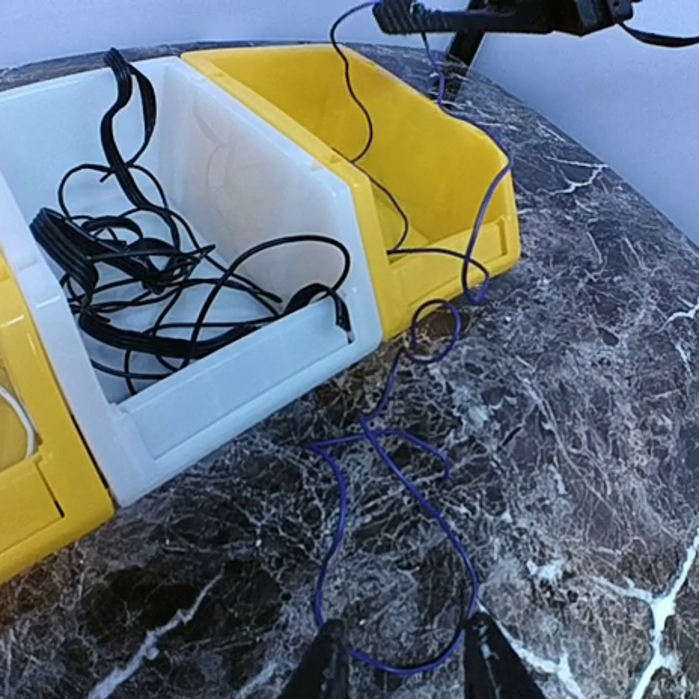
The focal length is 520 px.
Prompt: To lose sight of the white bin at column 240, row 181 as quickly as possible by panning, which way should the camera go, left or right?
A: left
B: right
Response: B: right

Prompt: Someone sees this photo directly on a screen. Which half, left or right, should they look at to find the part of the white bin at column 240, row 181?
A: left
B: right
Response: A: left

